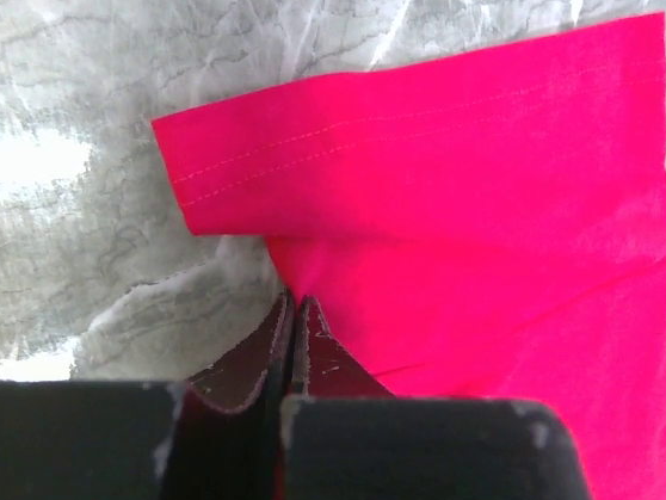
Along the optical axis, pixel 585,130 is offset behind pixel 190,218 by 0.051 m.
The sleeve seen at 415,140 is at a depth of 0.149 m.
The distance of pixel 145,197 from the sleeve seen at 415,140 is about 0.084 m.
The scene depth at pixel 574,258 is 0.180 m.
